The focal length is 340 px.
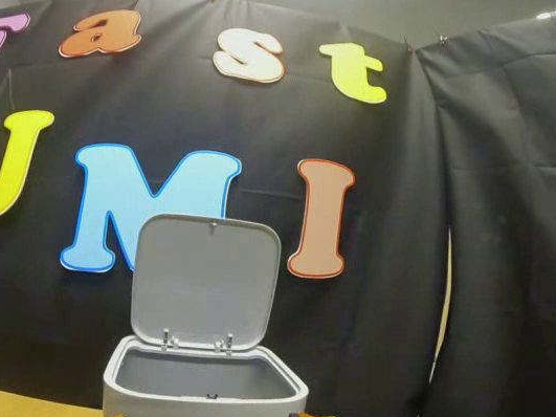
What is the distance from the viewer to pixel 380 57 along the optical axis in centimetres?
95.2

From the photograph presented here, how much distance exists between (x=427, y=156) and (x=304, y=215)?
430mm

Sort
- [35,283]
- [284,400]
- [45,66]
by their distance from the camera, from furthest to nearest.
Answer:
[45,66], [35,283], [284,400]

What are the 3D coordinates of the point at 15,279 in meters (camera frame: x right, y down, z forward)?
(-0.530, 0.137, 0.508)

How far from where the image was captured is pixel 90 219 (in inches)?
22.73

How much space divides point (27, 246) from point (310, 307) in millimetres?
642

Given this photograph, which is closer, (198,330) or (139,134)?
(198,330)

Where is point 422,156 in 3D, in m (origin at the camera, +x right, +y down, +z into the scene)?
(0.405, -0.181, 0.866)

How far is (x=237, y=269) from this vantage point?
43.5 cm

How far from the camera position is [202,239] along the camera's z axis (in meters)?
0.419

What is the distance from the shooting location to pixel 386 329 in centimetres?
77.8

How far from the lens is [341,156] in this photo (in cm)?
80.6

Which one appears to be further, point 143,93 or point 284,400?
point 143,93

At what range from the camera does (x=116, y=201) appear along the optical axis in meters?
0.599

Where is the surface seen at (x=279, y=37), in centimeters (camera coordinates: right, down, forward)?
(3.3, -57.5, 86.0)

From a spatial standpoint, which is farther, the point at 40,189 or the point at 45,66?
the point at 45,66

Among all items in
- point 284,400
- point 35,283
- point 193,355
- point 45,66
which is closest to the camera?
point 284,400

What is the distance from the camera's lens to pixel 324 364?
0.739m

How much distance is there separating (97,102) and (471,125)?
936mm

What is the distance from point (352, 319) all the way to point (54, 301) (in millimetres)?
693

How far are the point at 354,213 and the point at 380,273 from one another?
0.186 metres

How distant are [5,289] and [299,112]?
80.9 centimetres

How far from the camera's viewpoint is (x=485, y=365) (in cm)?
59.6
